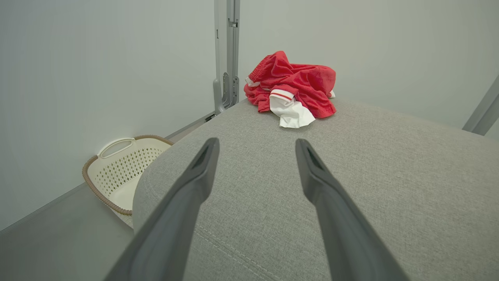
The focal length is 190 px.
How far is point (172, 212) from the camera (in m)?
0.07
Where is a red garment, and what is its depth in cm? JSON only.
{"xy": [307, 80], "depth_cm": 38.6}
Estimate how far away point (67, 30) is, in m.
0.42
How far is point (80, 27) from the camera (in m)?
0.44
